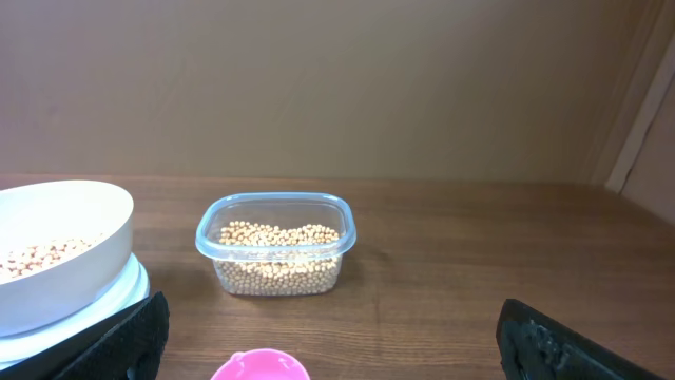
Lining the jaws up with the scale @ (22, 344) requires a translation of 23.2 cm left and 13.8 cm down.
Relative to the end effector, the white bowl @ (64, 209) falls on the left.
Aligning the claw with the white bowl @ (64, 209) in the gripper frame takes 28.4 cm left and 9.6 cm down.
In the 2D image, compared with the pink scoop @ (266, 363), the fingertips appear higher.
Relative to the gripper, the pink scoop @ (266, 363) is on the left.
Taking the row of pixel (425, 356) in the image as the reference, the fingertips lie above it.
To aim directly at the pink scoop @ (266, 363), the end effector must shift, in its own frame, down.
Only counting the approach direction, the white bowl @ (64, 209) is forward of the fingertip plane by 24.1 cm.
